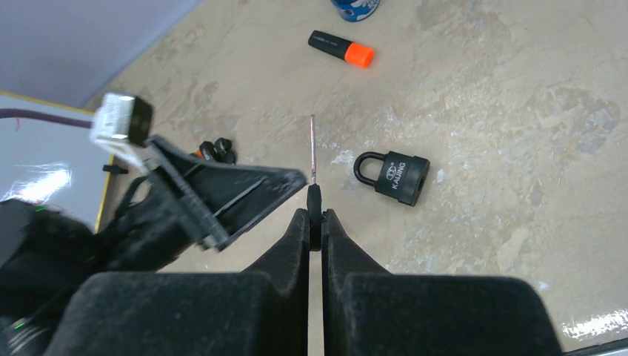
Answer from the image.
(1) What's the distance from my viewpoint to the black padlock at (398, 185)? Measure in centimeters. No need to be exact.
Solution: 37cm
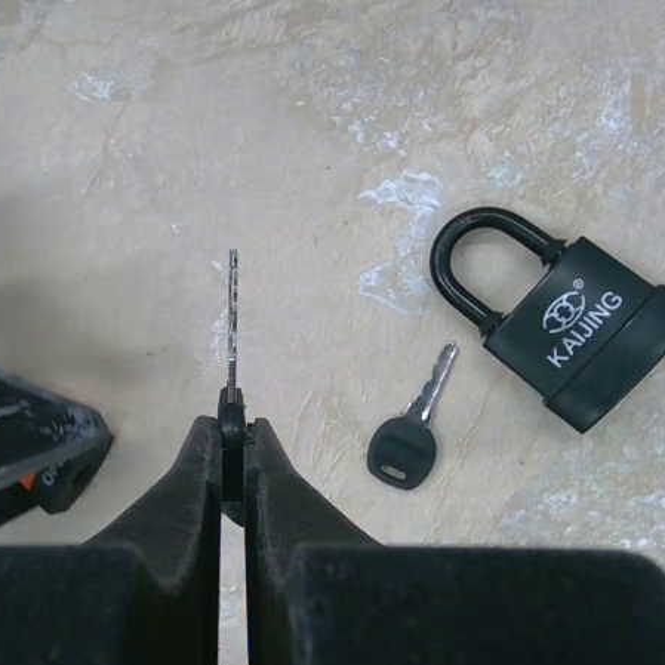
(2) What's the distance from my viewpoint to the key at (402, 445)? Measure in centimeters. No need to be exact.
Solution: 27cm
